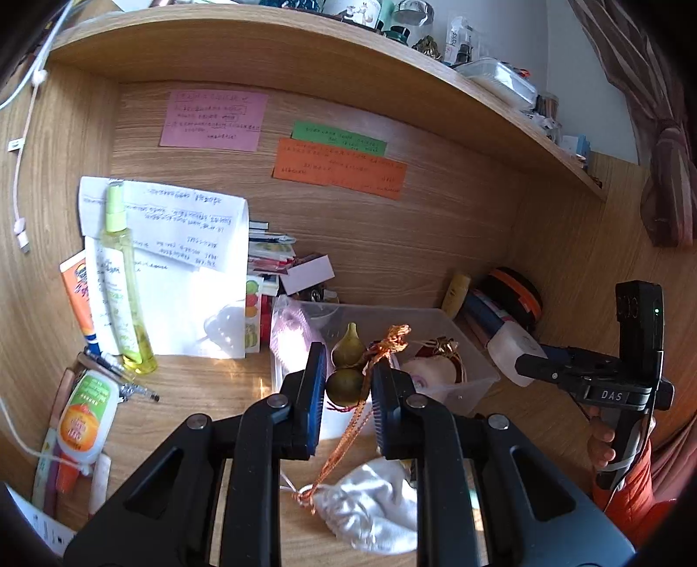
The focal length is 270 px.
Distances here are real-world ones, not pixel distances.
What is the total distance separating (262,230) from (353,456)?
0.29 meters

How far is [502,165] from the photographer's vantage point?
45.8 centimetres

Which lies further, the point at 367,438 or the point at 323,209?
the point at 323,209

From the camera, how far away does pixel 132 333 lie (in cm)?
21.6

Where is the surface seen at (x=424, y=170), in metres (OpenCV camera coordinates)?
(0.130, -0.192, 0.421)

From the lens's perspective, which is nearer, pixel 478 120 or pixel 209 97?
pixel 478 120

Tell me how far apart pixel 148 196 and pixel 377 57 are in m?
0.22

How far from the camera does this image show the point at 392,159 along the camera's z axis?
397 mm

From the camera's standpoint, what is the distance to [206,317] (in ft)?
0.94

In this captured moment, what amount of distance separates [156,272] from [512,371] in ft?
1.23

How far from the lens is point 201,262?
21.4 centimetres

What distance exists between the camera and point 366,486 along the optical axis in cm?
17.7

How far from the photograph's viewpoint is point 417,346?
42.7 centimetres

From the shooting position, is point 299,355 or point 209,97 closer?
point 299,355

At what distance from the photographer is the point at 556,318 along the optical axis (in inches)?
16.63

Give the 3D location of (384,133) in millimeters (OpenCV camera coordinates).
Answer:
(55, -231, 369)

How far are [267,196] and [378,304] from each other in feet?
0.94
